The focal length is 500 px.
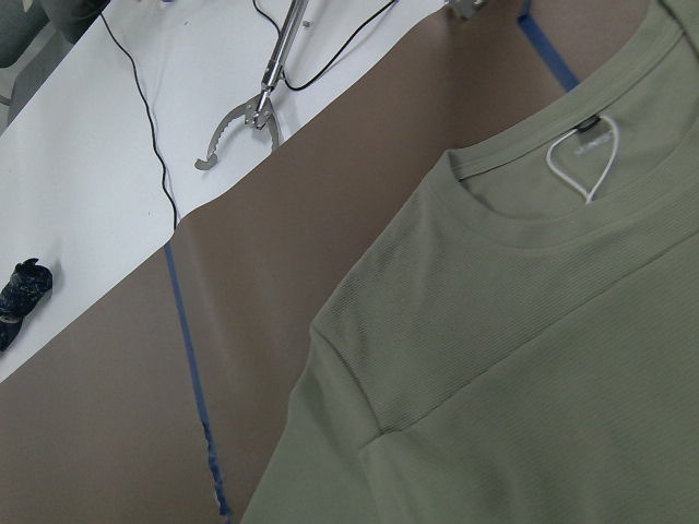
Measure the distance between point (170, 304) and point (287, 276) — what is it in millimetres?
157

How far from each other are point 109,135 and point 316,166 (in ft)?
1.940

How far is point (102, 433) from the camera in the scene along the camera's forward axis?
1.777ft

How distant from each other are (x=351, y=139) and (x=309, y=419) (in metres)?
0.236

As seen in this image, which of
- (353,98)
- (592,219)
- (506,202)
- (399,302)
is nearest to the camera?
(592,219)

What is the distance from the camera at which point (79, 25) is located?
1084 mm

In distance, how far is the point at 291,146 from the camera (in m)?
0.473

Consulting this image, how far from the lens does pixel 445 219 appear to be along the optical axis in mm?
370

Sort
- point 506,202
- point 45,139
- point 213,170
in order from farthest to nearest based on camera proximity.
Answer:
point 45,139, point 213,170, point 506,202

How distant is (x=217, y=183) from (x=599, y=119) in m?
0.497

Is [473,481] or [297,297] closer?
[473,481]

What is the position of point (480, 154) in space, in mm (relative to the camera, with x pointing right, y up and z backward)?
(93, 77, -366)

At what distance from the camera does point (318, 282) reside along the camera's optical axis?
0.423m

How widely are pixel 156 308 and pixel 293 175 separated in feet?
0.694

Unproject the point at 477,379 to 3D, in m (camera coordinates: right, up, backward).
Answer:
(0.083, -0.078, -0.331)

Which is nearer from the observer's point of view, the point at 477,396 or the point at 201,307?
the point at 477,396

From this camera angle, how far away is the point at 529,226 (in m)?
0.335

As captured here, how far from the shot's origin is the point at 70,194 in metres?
0.907

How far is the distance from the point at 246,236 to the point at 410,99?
19.7cm

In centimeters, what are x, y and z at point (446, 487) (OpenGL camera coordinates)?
(6.2, -14.7, -32.7)

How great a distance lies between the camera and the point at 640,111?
12.27 inches

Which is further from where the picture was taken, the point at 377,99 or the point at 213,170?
the point at 213,170

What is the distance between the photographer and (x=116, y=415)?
53.4 centimetres
